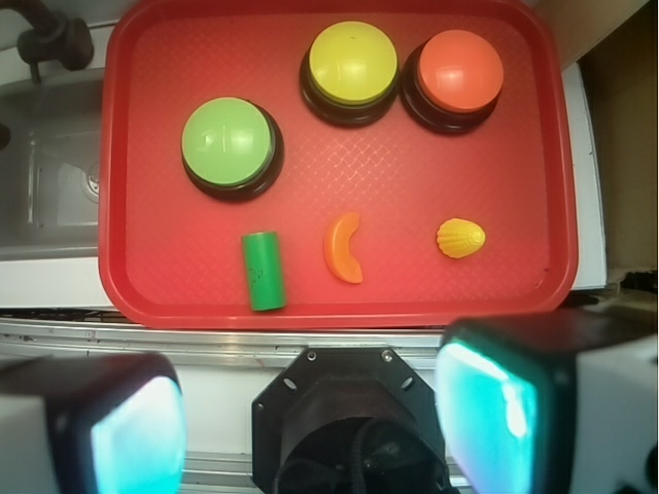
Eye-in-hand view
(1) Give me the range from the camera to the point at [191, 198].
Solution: 28.9 cm
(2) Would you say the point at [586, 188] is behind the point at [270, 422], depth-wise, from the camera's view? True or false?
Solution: true
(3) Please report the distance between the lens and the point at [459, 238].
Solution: 26.6 cm
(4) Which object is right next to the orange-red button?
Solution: The yellow button is right next to it, on its left.
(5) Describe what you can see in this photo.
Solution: A red tray holds three round push buttons with black bases, along with a green cylinder, a curved orange piece and a small yellow ridged object. Part of a sink and tap shows at the left. Parts of the gripper, with glowing blue-green surfaces, are at the bottom.
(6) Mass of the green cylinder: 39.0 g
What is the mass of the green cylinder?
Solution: The green cylinder has a mass of 39.0 g.
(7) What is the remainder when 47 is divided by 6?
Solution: The remainder is 5.
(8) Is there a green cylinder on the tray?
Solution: Yes, there is.
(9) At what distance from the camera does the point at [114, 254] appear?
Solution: 28.2 cm
